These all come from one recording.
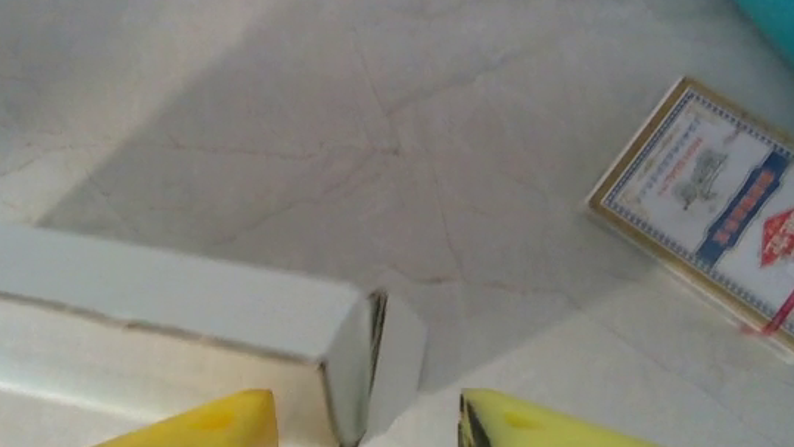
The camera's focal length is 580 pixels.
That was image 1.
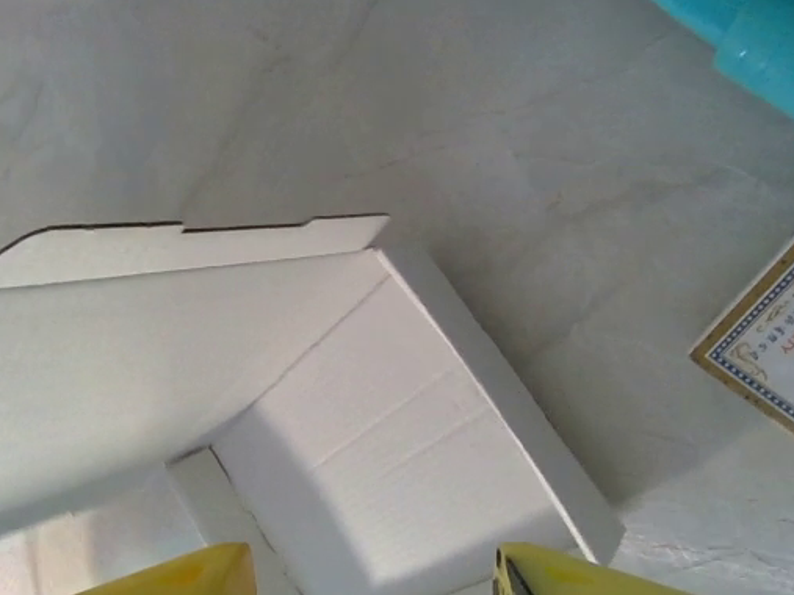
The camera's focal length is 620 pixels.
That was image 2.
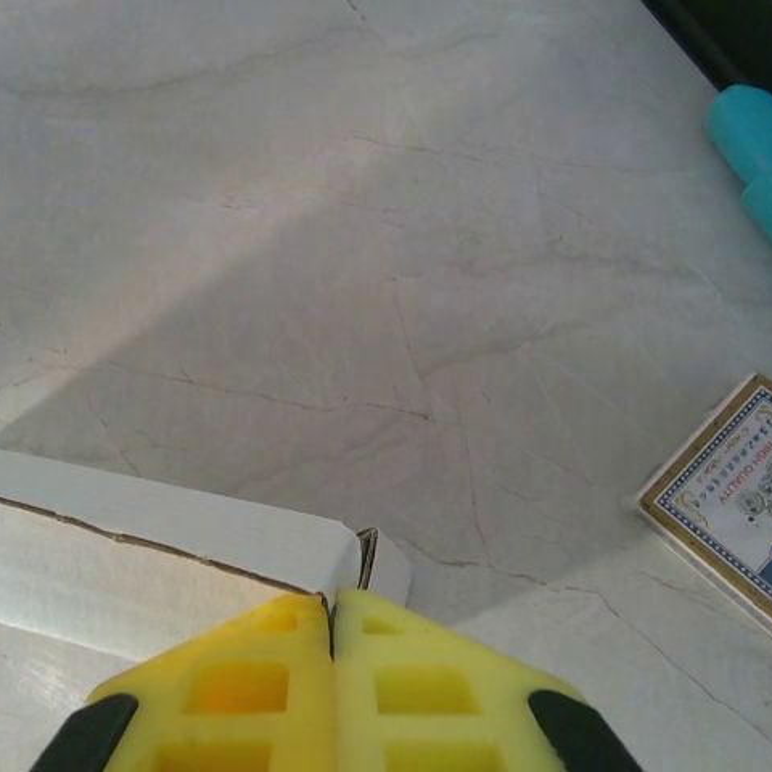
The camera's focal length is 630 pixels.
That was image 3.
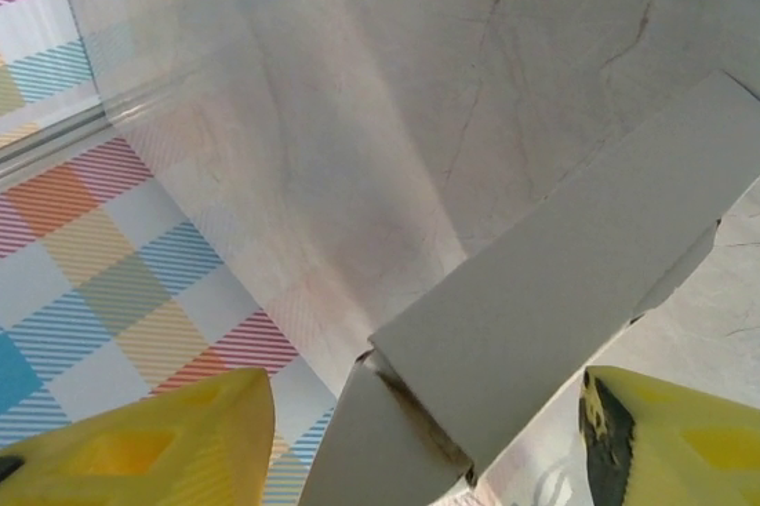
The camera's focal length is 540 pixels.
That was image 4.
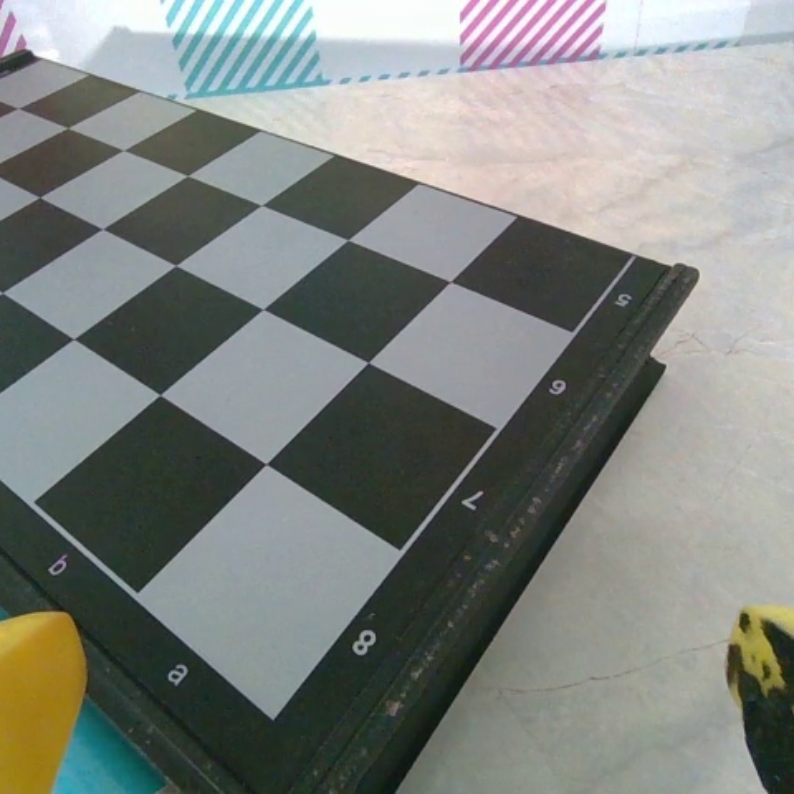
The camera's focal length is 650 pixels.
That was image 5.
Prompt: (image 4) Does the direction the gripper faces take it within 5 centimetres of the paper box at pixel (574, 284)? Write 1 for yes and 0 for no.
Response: 1

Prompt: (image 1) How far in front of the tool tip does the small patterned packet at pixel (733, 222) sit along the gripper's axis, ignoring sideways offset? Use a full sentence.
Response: The axial distance from the jaws to the small patterned packet at pixel (733, 222) is 10.2 centimetres.

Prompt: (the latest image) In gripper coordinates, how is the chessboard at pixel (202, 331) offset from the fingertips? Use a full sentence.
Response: The gripper-frame move from the fingertips to the chessboard at pixel (202, 331) is 5.7 centimetres to the left, 0.7 centimetres up and 11.0 centimetres forward.

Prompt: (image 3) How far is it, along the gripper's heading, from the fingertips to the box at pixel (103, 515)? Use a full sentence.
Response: The remaining forward travel before the fingers are even with the box at pixel (103, 515) is 1.3 centimetres.

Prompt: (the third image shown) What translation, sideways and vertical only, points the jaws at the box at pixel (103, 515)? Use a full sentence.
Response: Centering the claw on the box at pixel (103, 515) means moving it 3.6 centimetres to the left and 1.0 centimetres up.

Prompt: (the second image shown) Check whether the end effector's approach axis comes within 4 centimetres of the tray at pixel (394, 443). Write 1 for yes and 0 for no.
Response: 0

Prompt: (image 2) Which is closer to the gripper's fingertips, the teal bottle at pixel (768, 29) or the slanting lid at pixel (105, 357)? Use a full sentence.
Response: Measured against the teal bottle at pixel (768, 29) and the slanting lid at pixel (105, 357), the gripper tips sit closer to the slanting lid.

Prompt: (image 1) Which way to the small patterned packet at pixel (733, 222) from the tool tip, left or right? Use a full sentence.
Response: Compared with the jaws, the small patterned packet at pixel (733, 222) is off to the right.

